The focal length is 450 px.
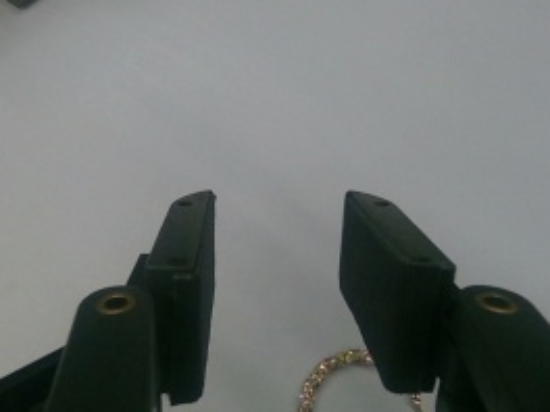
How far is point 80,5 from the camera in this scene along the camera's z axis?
24.3 cm

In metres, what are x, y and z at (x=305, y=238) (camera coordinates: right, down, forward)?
(0.012, 0.013, 0.183)

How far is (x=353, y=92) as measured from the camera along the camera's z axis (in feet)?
0.72

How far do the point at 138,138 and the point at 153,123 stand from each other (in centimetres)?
1.0

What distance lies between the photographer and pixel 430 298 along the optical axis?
7.7 centimetres

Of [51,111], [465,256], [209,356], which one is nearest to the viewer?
[209,356]

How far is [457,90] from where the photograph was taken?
0.726ft

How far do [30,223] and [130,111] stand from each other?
6.9 cm

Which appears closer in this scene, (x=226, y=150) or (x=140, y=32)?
(x=226, y=150)

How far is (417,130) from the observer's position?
0.687 feet

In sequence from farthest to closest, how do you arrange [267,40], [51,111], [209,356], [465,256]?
[267,40]
[51,111]
[465,256]
[209,356]

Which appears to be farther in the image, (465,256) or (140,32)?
(140,32)

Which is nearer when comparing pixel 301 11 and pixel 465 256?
pixel 465 256

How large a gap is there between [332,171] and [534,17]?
0.476 feet

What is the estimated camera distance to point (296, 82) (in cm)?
22.1

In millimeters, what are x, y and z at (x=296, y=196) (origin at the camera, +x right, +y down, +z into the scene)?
(9, -4, 191)

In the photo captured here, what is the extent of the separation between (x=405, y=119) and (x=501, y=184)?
0.05 metres

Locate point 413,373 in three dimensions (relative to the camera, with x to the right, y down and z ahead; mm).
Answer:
(24, 29, 81)

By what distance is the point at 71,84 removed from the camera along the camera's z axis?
21.6 cm

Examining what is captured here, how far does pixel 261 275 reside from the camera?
6.88 inches

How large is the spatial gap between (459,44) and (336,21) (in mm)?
62

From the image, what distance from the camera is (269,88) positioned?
0.22 m
